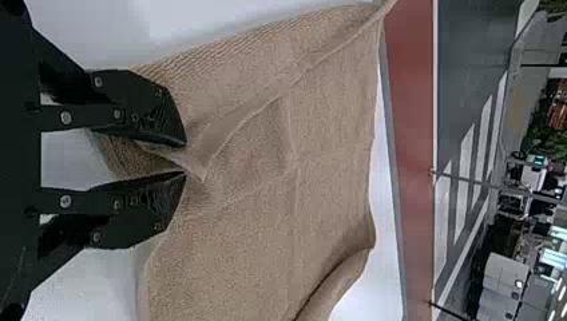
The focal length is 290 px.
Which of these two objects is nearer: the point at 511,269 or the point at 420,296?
the point at 420,296

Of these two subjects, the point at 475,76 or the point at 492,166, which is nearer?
the point at 475,76

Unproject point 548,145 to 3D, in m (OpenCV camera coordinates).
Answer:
(7.617, -0.408, 8.235)

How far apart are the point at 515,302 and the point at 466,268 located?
1.683 m

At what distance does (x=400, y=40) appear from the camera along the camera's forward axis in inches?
83.42

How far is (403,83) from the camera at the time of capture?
229.6 centimetres

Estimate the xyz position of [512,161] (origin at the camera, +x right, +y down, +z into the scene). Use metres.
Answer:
(5.178, 0.042, 6.478)

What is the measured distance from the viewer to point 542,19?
6333mm

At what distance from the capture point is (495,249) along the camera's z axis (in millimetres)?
7568

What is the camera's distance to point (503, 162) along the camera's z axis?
6.745 metres

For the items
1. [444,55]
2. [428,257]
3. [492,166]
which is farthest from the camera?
[492,166]

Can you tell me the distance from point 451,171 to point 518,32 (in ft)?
11.555

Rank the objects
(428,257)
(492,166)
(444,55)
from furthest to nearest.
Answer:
1. (492,166)
2. (428,257)
3. (444,55)

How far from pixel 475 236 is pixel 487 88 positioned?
3863 mm

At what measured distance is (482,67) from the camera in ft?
13.131

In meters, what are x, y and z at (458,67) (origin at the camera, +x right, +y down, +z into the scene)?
(1.964, -1.034, 3.235)

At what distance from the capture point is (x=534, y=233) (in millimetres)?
8598

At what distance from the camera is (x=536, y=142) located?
842.8 cm

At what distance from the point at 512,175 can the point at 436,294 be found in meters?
3.967

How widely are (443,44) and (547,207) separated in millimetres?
9271

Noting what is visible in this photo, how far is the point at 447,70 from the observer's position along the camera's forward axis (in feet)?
9.794

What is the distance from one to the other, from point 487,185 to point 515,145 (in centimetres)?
660.9

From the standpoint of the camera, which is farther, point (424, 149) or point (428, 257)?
point (428, 257)
